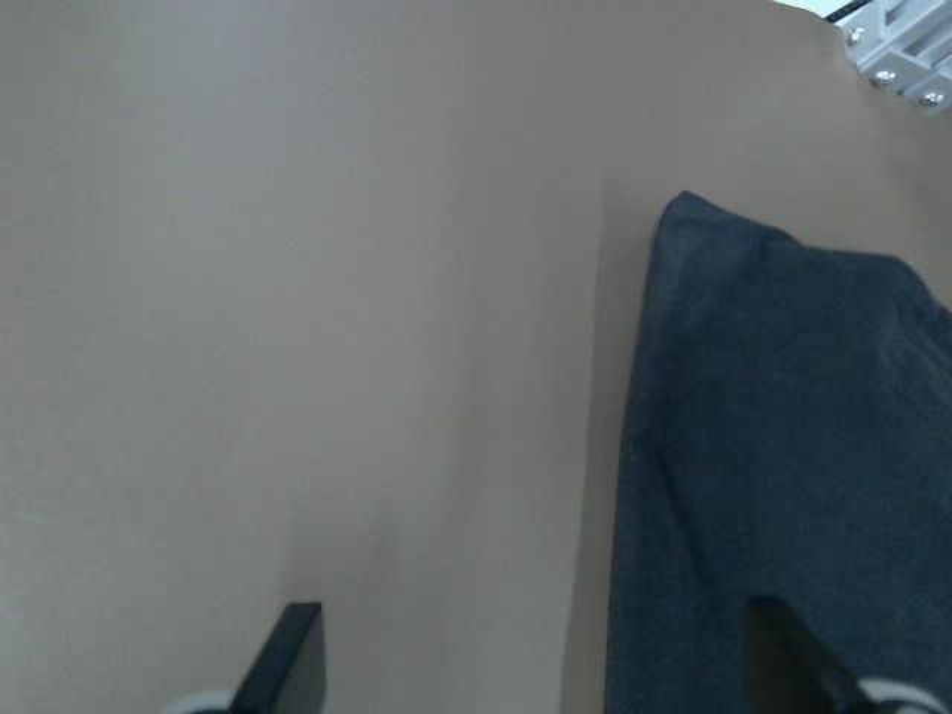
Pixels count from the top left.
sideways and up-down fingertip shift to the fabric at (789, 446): Right: 11.0 cm and up: 1.1 cm
